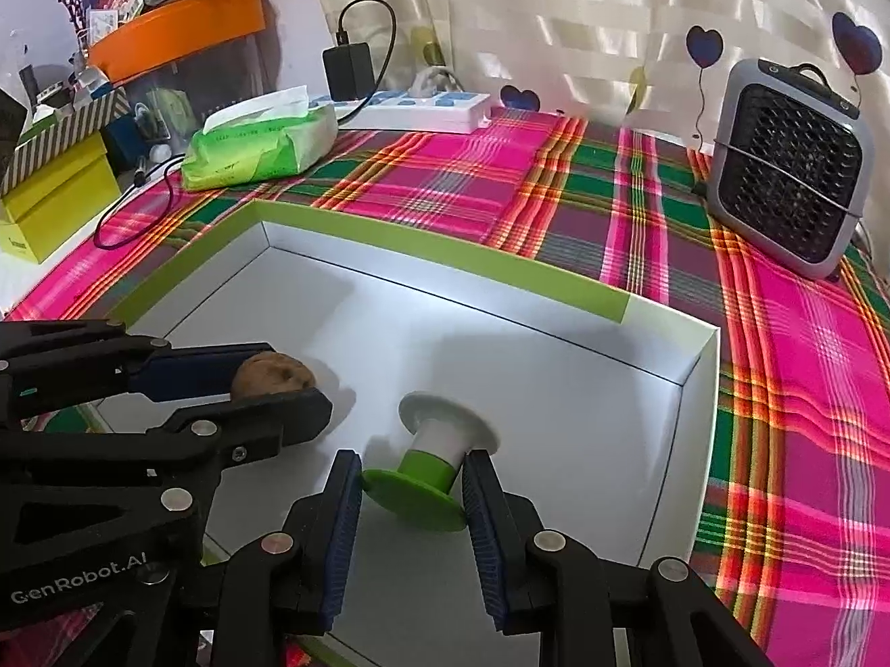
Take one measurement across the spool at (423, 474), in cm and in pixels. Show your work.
True span ≈ 3.8 cm
Edges: (405, 519), (455, 402)
Span in pixels = sqrt((455 - 405)^2 + (519 - 402)^2) = 127 px
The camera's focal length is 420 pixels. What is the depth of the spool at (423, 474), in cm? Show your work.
Depth = focal length * true span / span in pixels = 420 * 3.8 / 127 = 12.6 cm
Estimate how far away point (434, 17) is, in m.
0.350
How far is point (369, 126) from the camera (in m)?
0.382
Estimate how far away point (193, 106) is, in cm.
42.2
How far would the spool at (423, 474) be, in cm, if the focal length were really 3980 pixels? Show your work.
Depth = focal length * true span / span in pixels = 3980 * 3.8 / 127 = 119.1 cm
